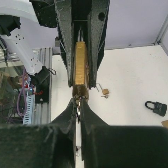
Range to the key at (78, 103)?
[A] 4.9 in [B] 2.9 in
A
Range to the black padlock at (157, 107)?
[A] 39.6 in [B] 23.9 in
B
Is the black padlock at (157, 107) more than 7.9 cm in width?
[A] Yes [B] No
B
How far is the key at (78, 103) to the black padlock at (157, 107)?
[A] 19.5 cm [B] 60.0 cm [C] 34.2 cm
B
